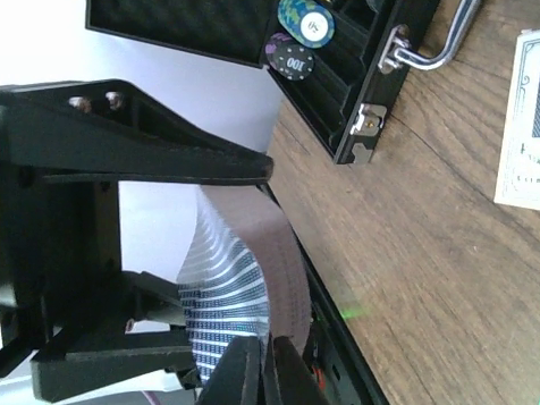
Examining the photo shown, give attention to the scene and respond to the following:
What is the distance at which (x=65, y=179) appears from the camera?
0.131m

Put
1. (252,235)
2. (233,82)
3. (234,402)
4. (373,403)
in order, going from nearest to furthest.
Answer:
1. (234,402)
2. (252,235)
3. (373,403)
4. (233,82)

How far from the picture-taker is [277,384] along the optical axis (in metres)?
0.071

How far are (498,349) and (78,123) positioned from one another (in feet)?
0.847

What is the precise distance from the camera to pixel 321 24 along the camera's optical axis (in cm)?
42.4

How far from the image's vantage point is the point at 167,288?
19.1 centimetres

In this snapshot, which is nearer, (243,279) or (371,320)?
(243,279)

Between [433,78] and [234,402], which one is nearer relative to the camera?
[234,402]

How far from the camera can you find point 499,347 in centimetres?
26.2

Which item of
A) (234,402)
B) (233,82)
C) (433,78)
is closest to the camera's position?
(234,402)

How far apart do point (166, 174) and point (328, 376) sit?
0.350 m

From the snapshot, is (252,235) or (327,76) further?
(327,76)

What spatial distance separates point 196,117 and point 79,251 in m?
0.463

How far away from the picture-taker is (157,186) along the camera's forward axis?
662mm

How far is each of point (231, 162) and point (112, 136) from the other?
0.116 feet

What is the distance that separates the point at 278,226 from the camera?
11.3 cm

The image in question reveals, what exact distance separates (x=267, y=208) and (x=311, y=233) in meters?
0.367

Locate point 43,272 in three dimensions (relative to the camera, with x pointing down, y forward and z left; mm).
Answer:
(24, 150, 79)

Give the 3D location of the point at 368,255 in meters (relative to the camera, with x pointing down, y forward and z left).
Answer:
(0.046, 0.385, -0.084)

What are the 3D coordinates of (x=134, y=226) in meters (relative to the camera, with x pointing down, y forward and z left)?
(0.037, 0.690, 0.214)

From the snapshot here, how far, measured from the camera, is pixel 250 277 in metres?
0.111

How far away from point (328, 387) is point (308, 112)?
0.263 meters

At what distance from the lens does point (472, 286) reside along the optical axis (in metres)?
0.282
